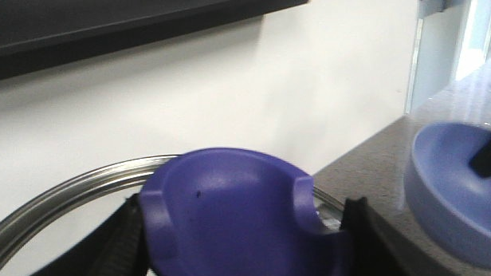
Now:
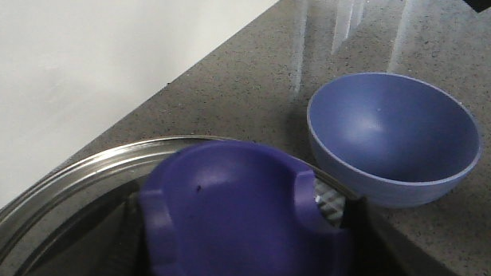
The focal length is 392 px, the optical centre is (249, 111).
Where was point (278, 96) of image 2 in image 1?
[382, 216]
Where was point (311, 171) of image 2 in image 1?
moved
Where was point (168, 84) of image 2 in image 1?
hidden
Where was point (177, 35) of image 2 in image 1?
[297, 153]
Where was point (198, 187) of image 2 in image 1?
moved
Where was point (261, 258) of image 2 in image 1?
moved
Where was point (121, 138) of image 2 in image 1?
hidden
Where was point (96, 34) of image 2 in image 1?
hidden
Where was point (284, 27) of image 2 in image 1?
[390, 152]
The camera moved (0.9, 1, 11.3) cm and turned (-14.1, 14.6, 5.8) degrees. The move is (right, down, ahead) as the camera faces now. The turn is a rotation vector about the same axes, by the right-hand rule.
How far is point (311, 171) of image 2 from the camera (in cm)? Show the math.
In image 1: it moved, so can't triangulate
Depth by eye ≈ 12.9 cm
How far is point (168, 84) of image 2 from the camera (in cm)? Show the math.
In image 1: hidden, so can't triangulate
Depth by eye ≈ 50.8 cm
